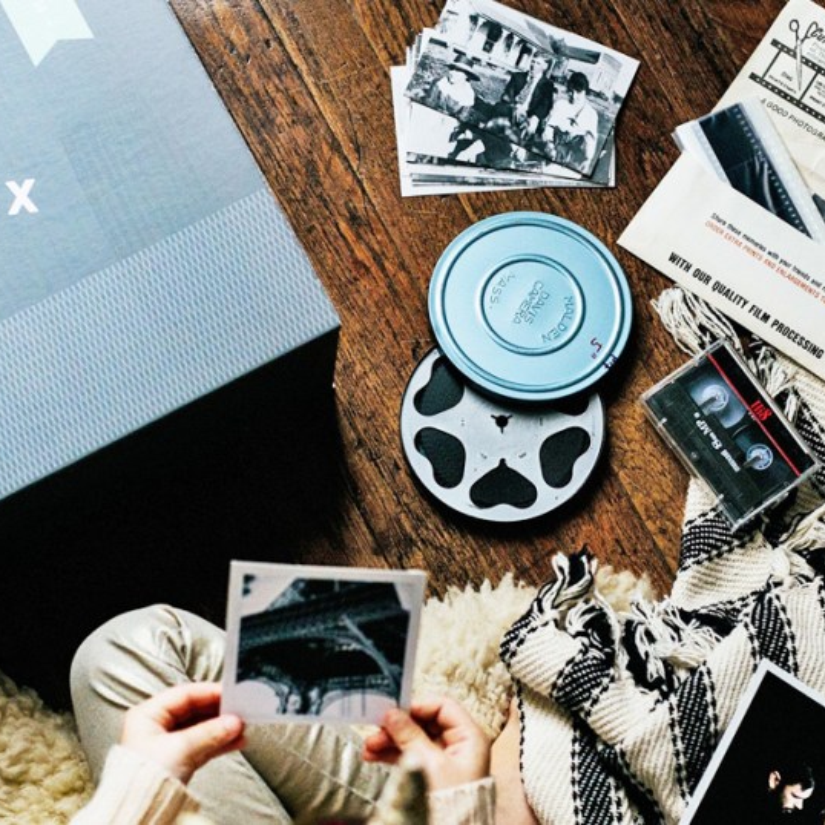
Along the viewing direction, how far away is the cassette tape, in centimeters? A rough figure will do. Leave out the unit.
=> 101
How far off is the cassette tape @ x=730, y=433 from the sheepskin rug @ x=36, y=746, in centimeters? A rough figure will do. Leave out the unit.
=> 49
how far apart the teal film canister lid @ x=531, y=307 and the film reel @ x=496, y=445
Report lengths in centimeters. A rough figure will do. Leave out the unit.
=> 9
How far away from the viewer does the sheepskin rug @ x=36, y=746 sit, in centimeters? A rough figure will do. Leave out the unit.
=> 95
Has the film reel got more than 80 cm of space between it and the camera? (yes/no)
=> yes
